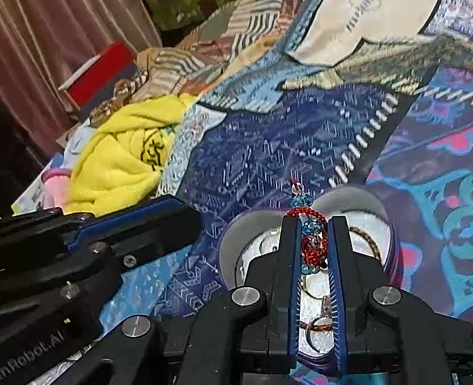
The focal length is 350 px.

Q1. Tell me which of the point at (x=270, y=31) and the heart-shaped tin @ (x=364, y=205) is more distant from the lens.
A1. point at (x=270, y=31)

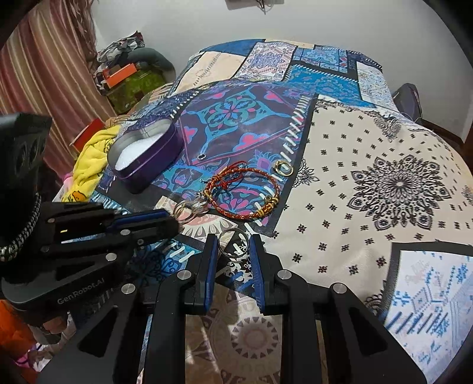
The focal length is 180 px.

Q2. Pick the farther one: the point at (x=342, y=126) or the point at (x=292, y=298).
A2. point at (x=342, y=126)

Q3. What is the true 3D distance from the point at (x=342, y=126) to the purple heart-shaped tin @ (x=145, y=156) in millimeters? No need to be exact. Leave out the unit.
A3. 226

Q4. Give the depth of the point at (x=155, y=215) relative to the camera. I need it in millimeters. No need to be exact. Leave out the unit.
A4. 142

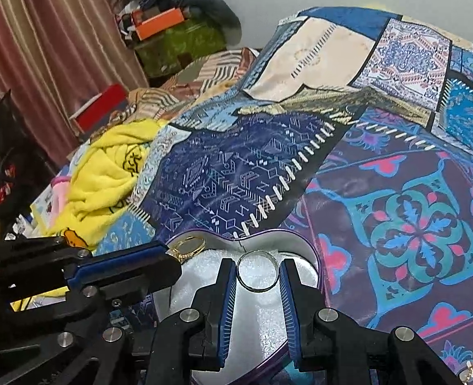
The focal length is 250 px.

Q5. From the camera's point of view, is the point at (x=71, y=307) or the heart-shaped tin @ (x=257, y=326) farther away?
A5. heart-shaped tin @ (x=257, y=326)

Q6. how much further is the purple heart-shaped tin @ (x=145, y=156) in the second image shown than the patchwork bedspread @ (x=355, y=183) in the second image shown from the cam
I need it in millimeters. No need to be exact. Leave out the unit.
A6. 29

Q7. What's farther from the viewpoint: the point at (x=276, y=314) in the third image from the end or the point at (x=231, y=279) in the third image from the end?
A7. point at (x=231, y=279) in the third image from the end

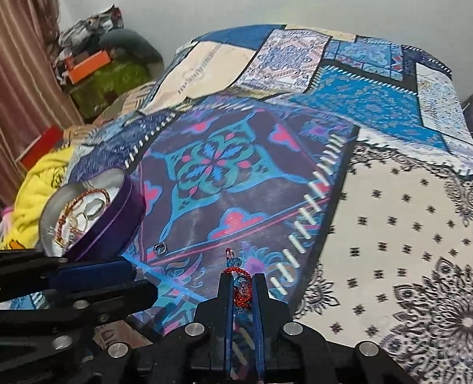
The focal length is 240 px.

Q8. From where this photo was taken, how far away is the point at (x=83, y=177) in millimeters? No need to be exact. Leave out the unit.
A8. 257

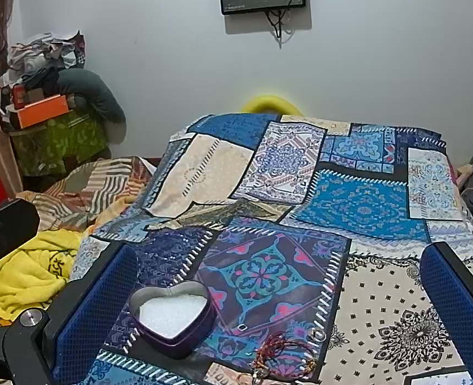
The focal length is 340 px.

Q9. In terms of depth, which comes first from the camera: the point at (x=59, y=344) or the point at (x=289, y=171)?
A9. point at (x=59, y=344)

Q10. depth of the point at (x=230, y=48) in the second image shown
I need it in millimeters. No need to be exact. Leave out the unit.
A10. 552

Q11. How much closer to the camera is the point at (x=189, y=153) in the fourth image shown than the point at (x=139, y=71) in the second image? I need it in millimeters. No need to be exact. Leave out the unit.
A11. 963

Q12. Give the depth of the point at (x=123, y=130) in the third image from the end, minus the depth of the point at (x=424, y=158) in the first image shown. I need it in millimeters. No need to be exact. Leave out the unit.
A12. 249

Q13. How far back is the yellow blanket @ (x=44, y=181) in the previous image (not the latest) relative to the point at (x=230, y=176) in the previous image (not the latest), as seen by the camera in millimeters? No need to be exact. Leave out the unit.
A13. 245

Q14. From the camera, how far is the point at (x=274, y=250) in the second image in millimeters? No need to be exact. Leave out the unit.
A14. 128

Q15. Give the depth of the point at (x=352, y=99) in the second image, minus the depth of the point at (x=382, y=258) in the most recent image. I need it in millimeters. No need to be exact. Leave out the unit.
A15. -120

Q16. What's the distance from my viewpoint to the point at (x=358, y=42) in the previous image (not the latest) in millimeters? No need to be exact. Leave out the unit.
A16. 499

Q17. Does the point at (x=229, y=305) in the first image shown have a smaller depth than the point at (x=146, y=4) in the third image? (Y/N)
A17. Y.

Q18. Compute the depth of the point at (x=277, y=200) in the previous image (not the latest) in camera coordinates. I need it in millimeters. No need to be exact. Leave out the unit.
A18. 170

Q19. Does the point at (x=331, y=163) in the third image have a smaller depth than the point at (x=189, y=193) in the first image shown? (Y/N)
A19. Y.

